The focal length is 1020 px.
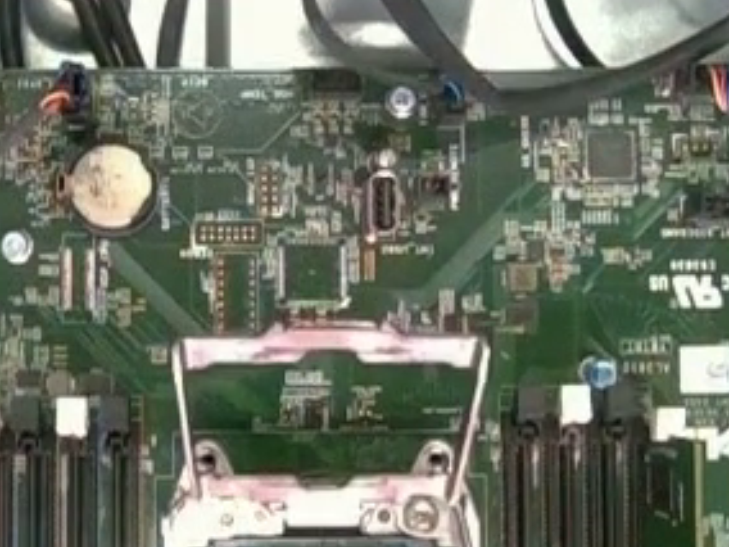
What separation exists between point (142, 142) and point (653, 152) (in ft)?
0.419

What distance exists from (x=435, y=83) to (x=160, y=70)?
6.9 cm

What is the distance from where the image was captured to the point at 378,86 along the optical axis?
25.5 cm

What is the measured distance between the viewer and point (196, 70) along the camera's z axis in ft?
0.827

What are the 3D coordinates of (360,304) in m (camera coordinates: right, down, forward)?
(-0.001, 0.008, 0.251)

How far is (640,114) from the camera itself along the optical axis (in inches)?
10.23

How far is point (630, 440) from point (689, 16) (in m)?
0.115

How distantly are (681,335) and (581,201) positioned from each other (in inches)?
1.62

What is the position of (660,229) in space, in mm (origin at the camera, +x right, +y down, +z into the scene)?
(73, -11, 258)

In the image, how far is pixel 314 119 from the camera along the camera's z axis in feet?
0.832

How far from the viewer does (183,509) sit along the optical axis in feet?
0.797

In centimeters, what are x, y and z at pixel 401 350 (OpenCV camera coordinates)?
(0.9, 1.9, 24.7)

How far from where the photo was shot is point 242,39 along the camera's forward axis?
0.268 m

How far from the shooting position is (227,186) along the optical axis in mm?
251

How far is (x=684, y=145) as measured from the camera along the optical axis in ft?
0.853

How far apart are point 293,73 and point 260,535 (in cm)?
11.4

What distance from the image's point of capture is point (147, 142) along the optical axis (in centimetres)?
25.0

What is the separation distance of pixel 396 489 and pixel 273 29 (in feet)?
0.403
